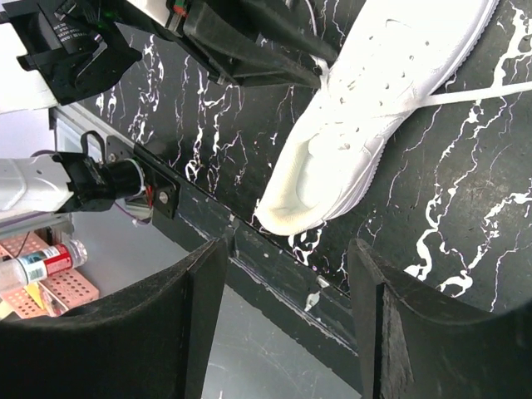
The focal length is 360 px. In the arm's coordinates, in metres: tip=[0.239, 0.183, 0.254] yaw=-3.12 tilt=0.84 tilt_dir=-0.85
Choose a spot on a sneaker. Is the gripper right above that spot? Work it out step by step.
Sneaker: pixel (405, 53)
Where the gripper would land: (440, 165)
Gap right in the picture ≈ -0.015 m
Gap up in the picture ≈ 0.092 m
Picture right, in the arm's axes = (cos(yaw), sin(yaw)) = (cos(-3.12), sin(-3.12)) = (-1.000, -0.022)
Picture up, in the arm's axes = (-sin(yaw), cos(yaw)) = (0.022, -1.000)
Move = gap right × picture right + gap up × picture up = -0.015 × (-1.000, -0.022) + 0.092 × (0.022, -1.000) = (0.017, -0.092) m
Target = tip + move = (0.239, 0.183) + (0.017, -0.092) = (0.256, 0.091) m
Distance to move = √(0.017² + (-0.092)²) = 0.094 m
Lined up (within 0.02 m)? 0.094 ≥ 0.02, so no
